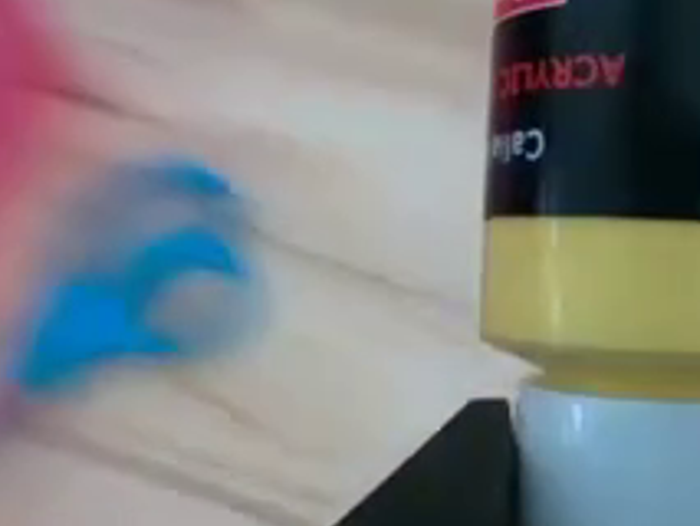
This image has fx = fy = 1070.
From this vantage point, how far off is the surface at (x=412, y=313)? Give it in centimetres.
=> 30.1 cm
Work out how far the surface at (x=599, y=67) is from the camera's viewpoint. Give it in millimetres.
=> 84 mm
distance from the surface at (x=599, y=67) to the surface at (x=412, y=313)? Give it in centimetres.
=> 21.9 cm
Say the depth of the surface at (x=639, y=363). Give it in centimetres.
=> 8.3 cm
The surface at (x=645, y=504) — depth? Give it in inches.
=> 3.3 in
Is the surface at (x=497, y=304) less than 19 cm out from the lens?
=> Yes
